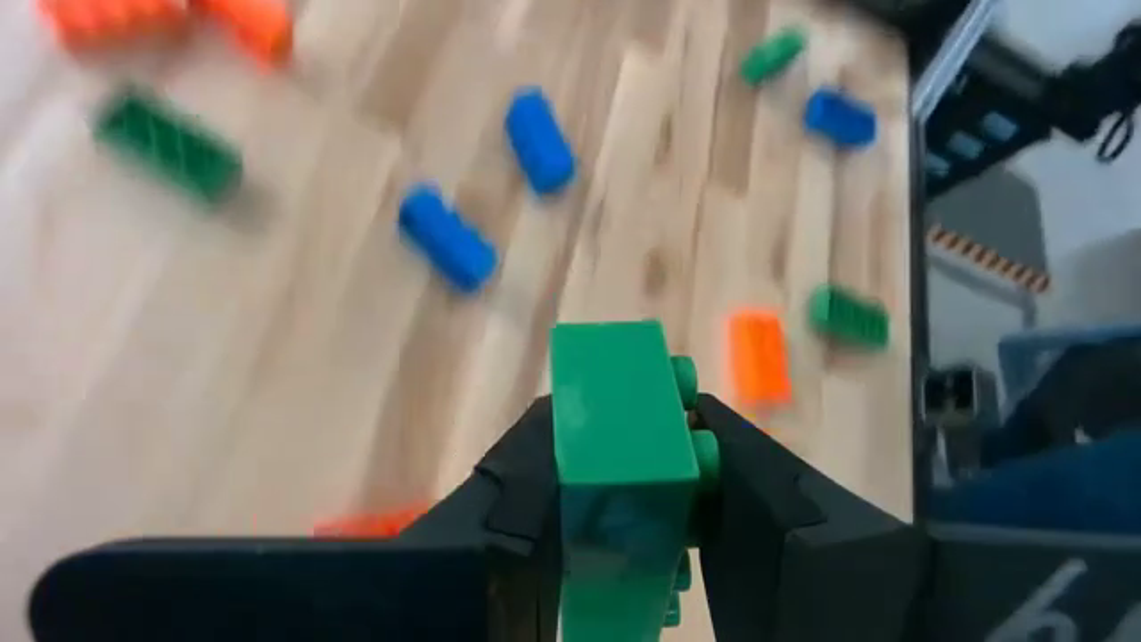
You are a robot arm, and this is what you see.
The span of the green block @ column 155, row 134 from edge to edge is 35 millimeters.
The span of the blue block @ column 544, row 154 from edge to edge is 35 millimeters.
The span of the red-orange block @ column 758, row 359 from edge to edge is 40 millimeters.
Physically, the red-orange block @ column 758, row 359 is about 67 millimeters in length.
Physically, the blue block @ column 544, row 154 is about 70 millimeters in length.
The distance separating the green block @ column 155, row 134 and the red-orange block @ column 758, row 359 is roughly 393 millimeters.
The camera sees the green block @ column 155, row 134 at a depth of 307 millimeters.
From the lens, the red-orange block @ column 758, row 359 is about 413 millimeters away.
